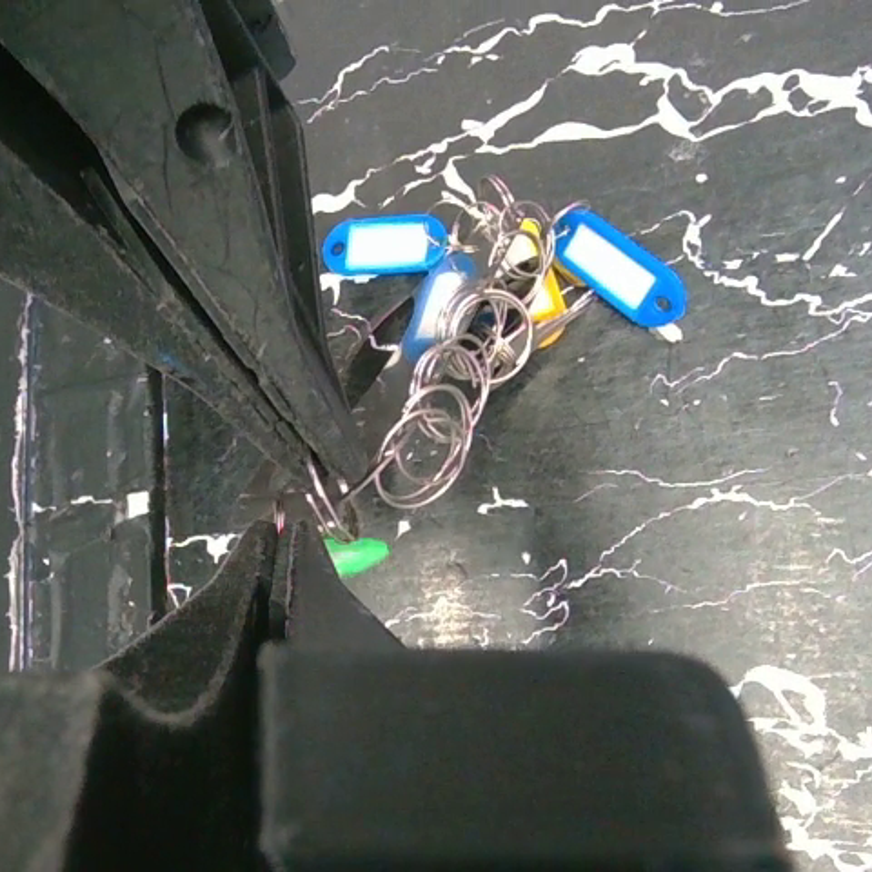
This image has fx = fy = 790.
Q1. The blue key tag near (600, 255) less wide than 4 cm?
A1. Yes

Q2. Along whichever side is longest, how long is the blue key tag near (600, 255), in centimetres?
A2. About 4.9 cm

